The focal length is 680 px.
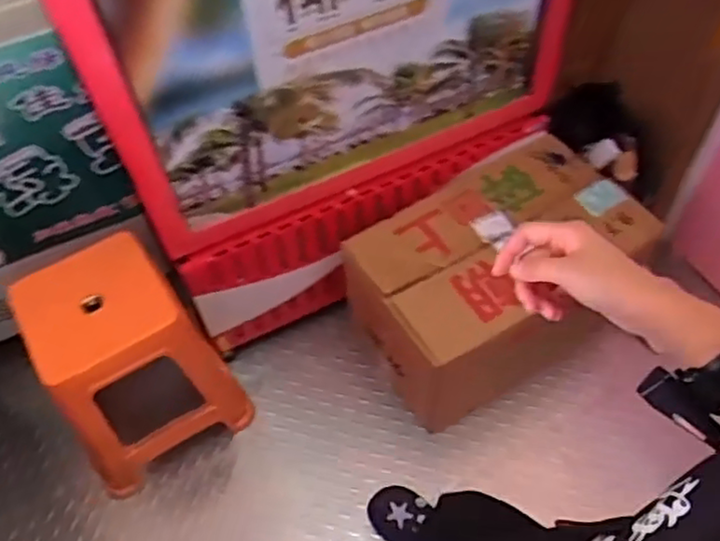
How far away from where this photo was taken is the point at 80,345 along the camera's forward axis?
1.294 m

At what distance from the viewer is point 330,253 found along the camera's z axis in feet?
5.118

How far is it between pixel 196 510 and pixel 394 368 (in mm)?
555

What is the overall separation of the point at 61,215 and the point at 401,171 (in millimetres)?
753

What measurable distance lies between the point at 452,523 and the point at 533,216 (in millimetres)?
672

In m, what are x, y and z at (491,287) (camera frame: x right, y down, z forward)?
(0.267, 0.035, 1.376)

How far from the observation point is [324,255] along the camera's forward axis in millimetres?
1556

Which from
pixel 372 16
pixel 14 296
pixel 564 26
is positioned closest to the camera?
pixel 372 16

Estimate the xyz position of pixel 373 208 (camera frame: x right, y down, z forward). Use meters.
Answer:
(0.030, -0.139, 1.521)

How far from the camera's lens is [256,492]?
5.114ft

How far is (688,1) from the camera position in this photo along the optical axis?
4.840 feet

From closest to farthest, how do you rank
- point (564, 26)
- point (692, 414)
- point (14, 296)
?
point (692, 414) < point (14, 296) < point (564, 26)

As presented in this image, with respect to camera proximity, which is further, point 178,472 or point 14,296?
point 178,472

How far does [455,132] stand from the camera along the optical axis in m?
1.481

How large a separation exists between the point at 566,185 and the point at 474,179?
203 mm

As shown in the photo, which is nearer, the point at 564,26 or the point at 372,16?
the point at 372,16

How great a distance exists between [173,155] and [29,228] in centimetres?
48.4

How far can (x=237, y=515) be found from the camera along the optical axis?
1.532 meters

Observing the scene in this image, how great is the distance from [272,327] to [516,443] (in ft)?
2.101

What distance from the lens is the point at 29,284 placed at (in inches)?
50.72

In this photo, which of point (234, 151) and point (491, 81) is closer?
point (234, 151)

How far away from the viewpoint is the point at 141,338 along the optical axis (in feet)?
4.381

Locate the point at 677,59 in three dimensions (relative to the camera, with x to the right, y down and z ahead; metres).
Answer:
(0.757, -0.503, 1.611)
